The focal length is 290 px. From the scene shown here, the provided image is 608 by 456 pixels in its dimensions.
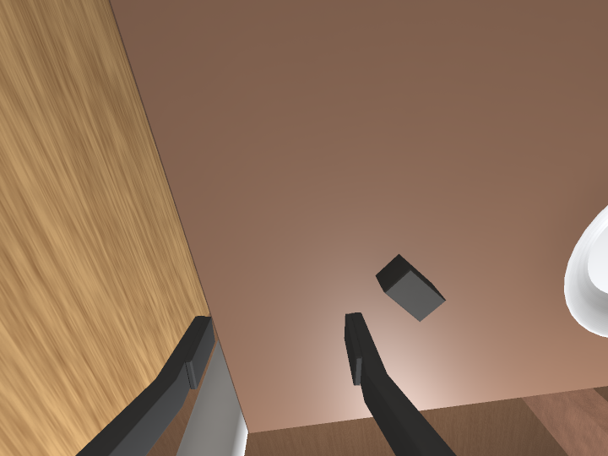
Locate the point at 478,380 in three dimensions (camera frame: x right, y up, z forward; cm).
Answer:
(18.4, -16.1, 30.3)

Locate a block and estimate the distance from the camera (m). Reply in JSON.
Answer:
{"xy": [409, 288], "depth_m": 0.229}

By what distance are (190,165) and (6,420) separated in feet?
0.721

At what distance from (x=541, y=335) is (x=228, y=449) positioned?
389 mm

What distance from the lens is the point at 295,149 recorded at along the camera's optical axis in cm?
21.8

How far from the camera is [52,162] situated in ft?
0.885

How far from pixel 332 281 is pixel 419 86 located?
16.8 centimetres

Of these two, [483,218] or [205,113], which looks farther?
[483,218]

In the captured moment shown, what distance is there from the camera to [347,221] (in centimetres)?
23.9

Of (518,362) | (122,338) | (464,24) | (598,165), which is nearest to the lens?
(464,24)

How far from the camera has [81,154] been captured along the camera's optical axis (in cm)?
30.6

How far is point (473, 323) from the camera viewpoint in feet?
0.911

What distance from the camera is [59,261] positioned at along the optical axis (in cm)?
26.1

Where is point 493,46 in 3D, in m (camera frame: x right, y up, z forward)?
(0.130, 0.124, 0.197)

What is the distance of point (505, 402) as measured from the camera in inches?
61.05

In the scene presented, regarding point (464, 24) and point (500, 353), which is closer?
point (464, 24)

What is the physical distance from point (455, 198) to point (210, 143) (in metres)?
0.198

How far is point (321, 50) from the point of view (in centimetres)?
19.6
